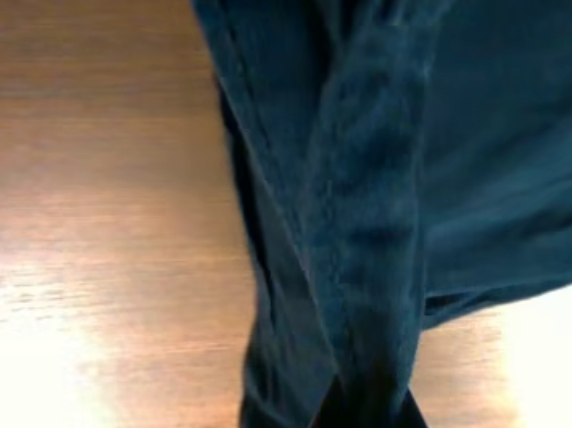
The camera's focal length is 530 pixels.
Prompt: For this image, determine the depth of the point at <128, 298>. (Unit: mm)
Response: ~375mm

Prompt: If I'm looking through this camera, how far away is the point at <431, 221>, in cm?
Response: ~33cm

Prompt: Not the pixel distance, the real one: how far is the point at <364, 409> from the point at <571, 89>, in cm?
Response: ~30cm

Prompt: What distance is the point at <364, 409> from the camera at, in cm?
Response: ~8cm

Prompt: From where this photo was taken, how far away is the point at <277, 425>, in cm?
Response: ~39cm

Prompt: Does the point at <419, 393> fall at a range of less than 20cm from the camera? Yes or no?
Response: No

